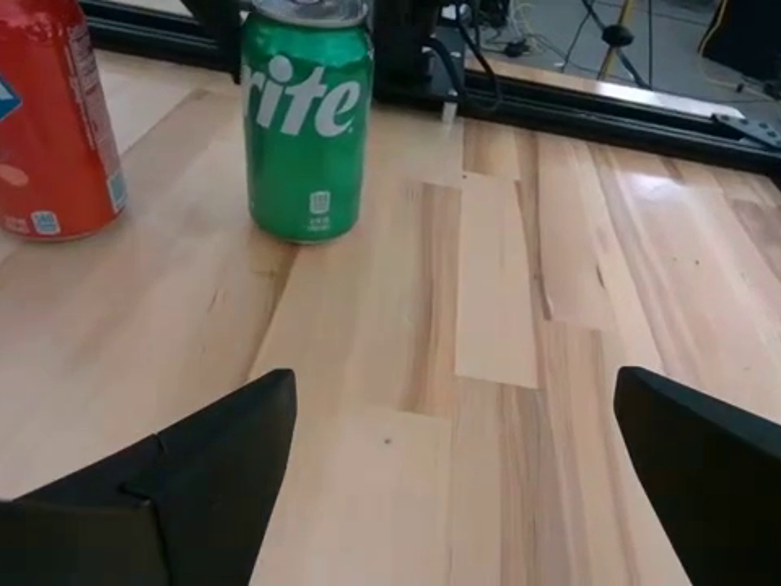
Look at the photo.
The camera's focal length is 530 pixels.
> Along the approach vector, what's the offset from the TCP to the can at (306, 38)?
0.162 m along the approach axis.
> Lateral shift needed to align the end effector with the can at (306, 38)?
Around 0.058 m left.
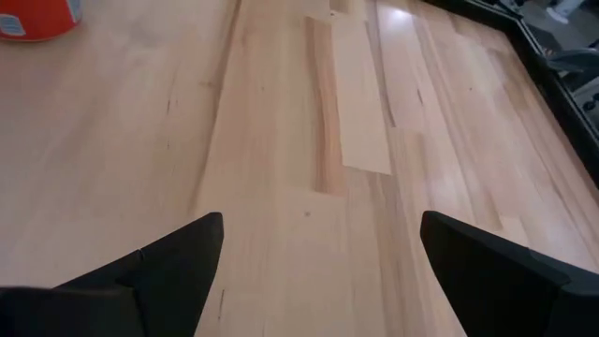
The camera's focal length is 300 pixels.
> Along the approach vector, what's the offset from the TCP to the can at (36, 20)?
0.100 m along the approach axis.
> Lateral shift needed to align the end effector with the can at (36, 20)?
Around 0.164 m left.
